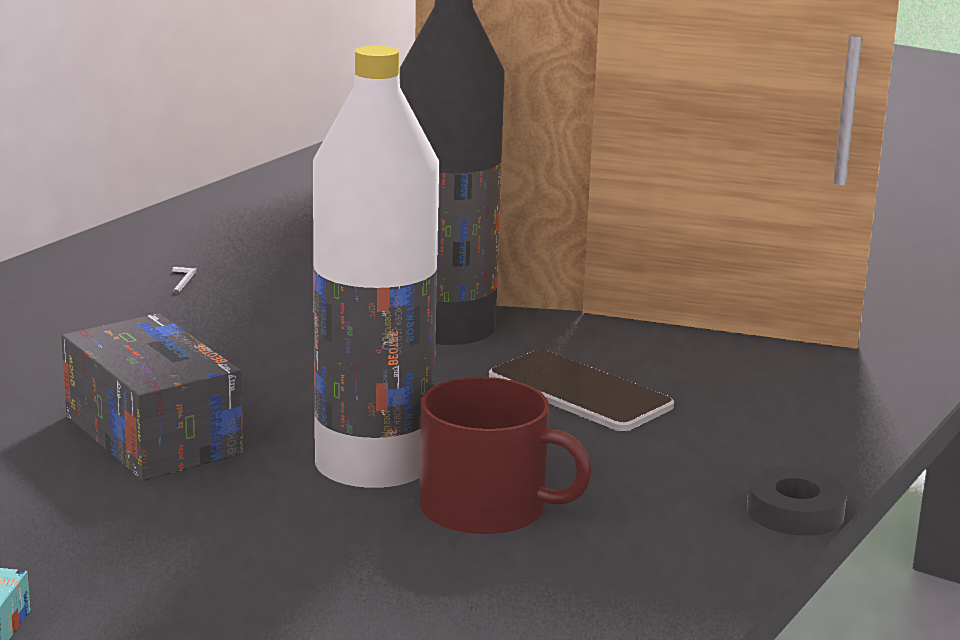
In this picture, how far from the camera is the point at (513, 411), in meters? 1.3 meters
Find which of the mug at (490, 461) and the phone at (586, 390) lies farther from the camera. the phone
What's the depth of the box at (153, 395) in this frame, in meters? 1.3 meters
Which is the more distant of the point at (184, 178) and the hex key at (186, 279)? the point at (184, 178)
Camera distance of the point at (650, 417), in meters? 1.4 meters
Please give distance of the mug at (490, 461) from the hex key at (186, 279). Report lengths in meters. 0.5 meters
For the point at (342, 333) and the point at (533, 26), which is farther from the camera? the point at (533, 26)
